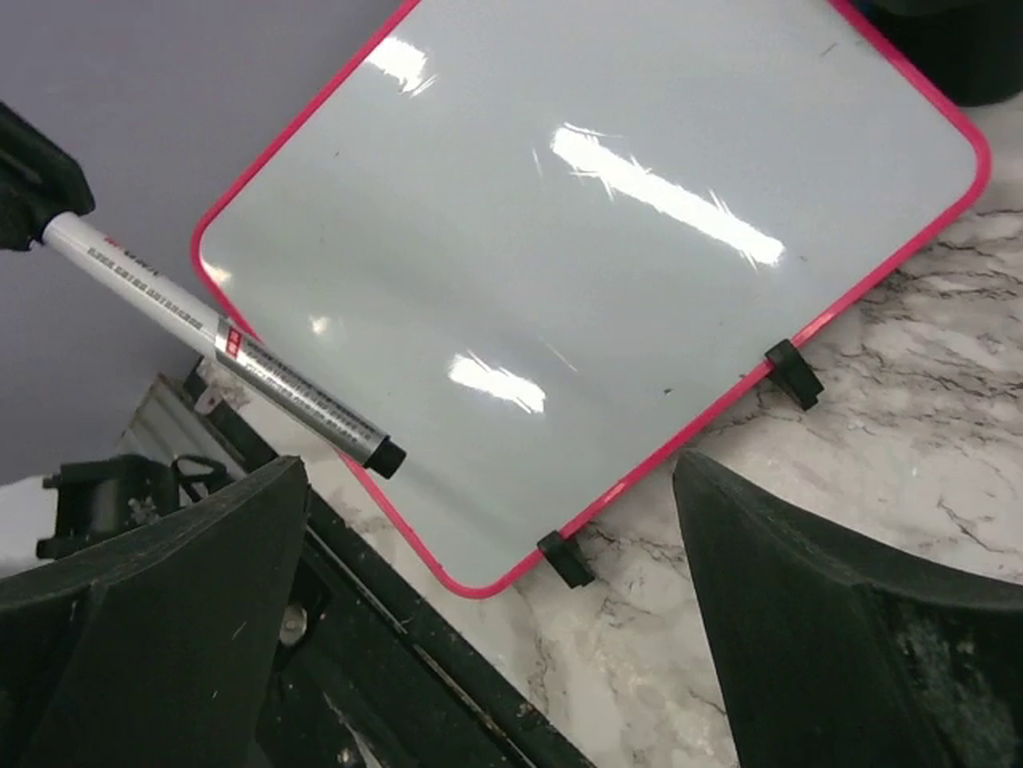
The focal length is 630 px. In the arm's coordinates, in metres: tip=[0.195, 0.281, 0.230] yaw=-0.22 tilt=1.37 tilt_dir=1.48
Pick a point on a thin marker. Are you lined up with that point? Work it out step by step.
Thin marker: pixel (226, 343)
Spot straight below the gripper: (728, 588)
Offset right in the image ≈ -0.049 m
Offset up in the image ≈ 0.029 m
Image right, in the arm's axes = (cos(yaw), sin(yaw)) = (cos(-0.22), sin(-0.22)) = (0.976, -0.218)
Image up, in the arm's axes = (-sin(yaw), cos(yaw)) = (0.218, 0.976)
Move = offset right * image right + offset up * image up = -0.049 * (0.976, -0.218) + 0.029 * (0.218, 0.976) = (-0.042, 0.039) m
New position = tip + move = (0.195, 0.281) + (-0.042, 0.039) = (0.153, 0.320) m
Distance to move = sqrt((-0.042)^2 + 0.039^2) = 0.057 m
Lined up (within 0.02 m)? 0.057 >= 0.02, so no
